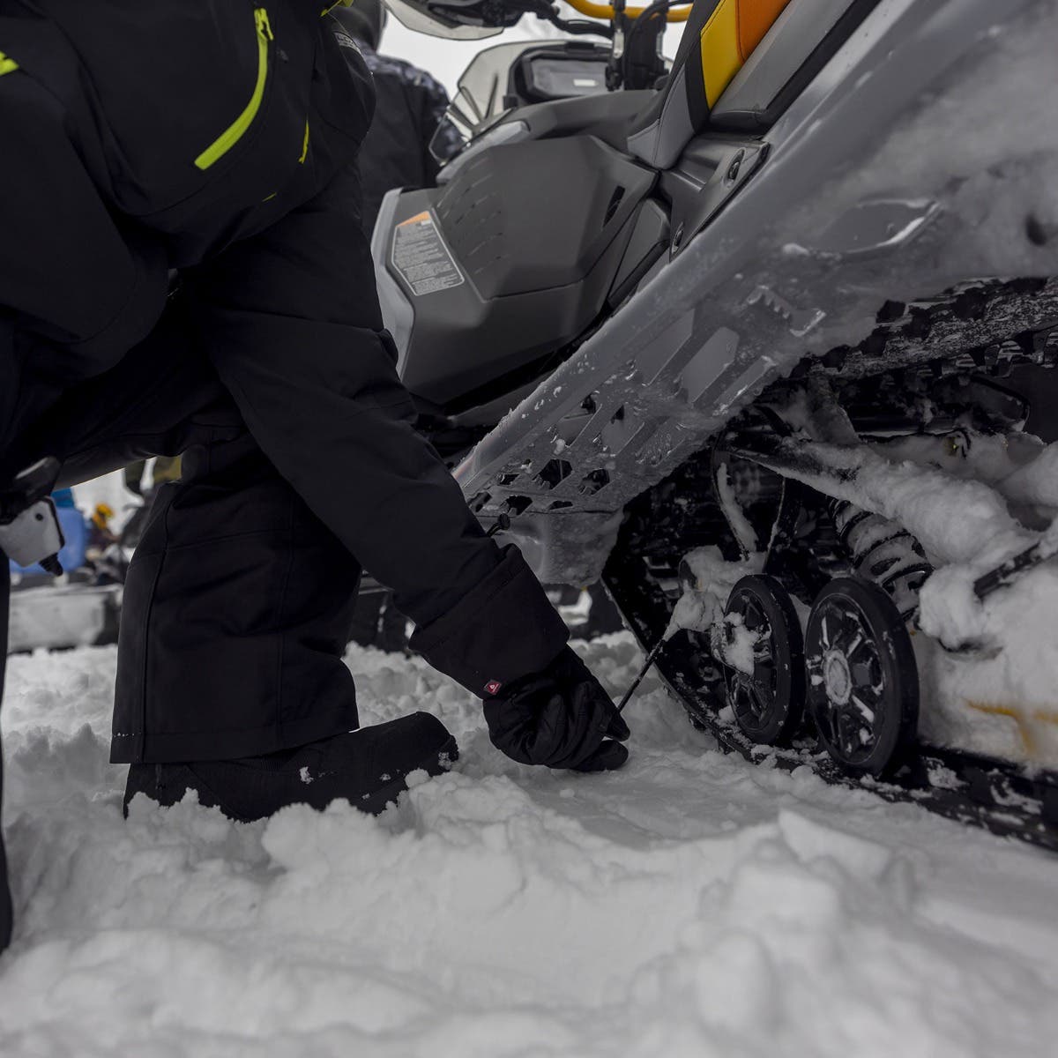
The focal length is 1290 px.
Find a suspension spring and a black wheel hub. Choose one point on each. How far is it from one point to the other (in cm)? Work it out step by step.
Suspension spring: at (882, 554), depth ≈ 124.5 cm
Black wheel hub: at (860, 675), depth ≈ 115.7 cm
Gap in the image plane ≈ 11.6 cm
Depth gap = 124.5 − 115.7 = 8.8 cm
Total distance = √(gap in the image plane² + depth gap²) = √(11.6² + 8.8²) = 14.6 cm
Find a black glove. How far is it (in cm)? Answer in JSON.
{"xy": [557, 719], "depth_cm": 127.2}
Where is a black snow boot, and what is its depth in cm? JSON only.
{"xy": [308, 771], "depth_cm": 122.8}
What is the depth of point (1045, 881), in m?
0.97
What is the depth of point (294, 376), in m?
1.22
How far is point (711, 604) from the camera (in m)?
1.44
